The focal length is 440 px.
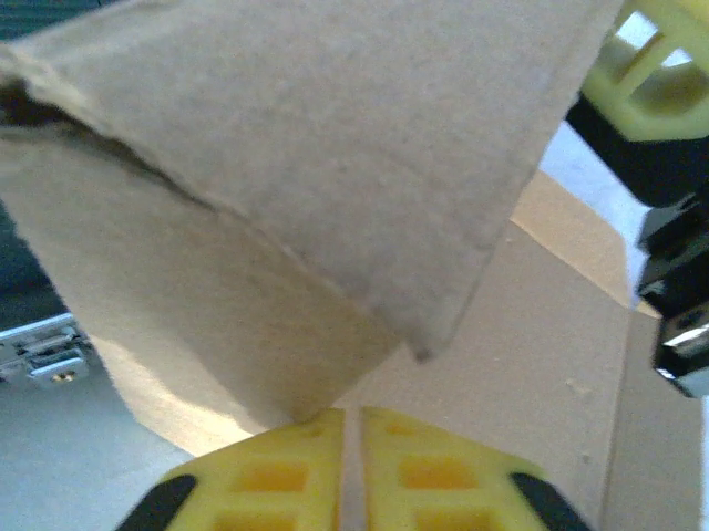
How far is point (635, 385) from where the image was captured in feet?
0.74

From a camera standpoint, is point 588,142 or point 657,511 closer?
point 588,142

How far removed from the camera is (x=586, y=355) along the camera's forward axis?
228 mm

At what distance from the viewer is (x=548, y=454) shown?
0.630 feet

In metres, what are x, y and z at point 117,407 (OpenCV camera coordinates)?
(-0.077, 0.047, 0.144)

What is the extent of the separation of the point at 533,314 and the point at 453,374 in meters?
0.07

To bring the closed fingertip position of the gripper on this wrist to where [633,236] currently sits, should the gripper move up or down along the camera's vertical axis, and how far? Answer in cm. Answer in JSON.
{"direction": "up", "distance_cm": 5.6}

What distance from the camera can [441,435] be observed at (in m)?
0.08

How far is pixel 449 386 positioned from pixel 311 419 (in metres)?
0.12

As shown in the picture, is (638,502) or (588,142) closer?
(588,142)

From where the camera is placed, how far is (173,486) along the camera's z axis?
6.1 centimetres

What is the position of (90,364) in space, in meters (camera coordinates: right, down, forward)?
(-0.088, 0.033, 0.147)

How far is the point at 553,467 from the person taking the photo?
0.19 metres

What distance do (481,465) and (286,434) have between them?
0.108 ft

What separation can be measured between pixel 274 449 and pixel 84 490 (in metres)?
0.10

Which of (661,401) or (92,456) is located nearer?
(92,456)

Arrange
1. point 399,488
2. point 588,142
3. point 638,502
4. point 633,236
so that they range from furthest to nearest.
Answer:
point 633,236
point 638,502
point 588,142
point 399,488

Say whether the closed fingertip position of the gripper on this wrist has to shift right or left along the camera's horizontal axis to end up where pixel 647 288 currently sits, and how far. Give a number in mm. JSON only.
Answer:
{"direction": "right", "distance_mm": 74}

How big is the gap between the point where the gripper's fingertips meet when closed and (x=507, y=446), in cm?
12.3

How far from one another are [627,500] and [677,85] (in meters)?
0.20

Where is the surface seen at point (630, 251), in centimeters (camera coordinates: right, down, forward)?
(18.3, -1.0, 27.9)

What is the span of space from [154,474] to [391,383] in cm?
9.3

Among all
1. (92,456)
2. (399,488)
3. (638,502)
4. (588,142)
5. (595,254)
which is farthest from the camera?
(595,254)

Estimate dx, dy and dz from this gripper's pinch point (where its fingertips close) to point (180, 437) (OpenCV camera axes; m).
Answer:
(-0.054, 0.019, 0.044)

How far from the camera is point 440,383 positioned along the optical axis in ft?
0.62

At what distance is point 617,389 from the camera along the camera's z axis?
22.3cm

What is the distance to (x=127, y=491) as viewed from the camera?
13.5 centimetres
